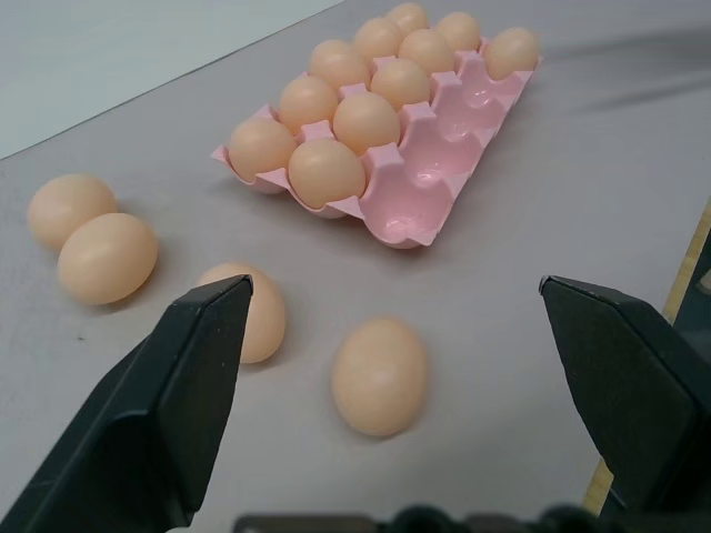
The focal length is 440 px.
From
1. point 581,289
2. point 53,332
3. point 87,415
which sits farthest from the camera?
point 53,332

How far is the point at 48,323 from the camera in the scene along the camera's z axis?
20.4cm

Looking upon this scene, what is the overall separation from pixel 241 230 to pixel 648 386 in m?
0.210

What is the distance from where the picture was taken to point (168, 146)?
0.950ft

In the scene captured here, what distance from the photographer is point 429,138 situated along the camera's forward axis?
0.259 m

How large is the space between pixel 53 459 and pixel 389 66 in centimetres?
26.5

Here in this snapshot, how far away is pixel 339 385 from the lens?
0.165 meters

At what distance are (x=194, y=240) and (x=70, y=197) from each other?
0.062 m

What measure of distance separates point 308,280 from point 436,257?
0.224 feet

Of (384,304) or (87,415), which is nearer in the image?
(87,415)

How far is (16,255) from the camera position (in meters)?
0.229

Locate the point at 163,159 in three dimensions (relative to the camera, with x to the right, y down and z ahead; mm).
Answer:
(-124, -70, 281)

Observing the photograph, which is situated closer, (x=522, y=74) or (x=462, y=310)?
(x=462, y=310)

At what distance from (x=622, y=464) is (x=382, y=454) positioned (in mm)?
108

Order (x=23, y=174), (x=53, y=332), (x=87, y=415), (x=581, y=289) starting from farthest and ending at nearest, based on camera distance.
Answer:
(x=23, y=174) > (x=53, y=332) > (x=581, y=289) > (x=87, y=415)

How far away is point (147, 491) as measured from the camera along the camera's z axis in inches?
2.46

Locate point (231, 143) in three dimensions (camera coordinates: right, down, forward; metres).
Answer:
(-0.067, -0.067, 0.235)

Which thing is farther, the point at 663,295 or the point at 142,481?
the point at 663,295

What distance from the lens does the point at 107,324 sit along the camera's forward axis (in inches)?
8.03

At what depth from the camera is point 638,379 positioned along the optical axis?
7.0cm

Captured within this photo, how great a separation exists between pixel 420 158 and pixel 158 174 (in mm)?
162

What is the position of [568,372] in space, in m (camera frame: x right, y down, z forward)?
(0.045, 0.022, 0.092)

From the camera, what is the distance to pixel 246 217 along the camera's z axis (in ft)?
0.817
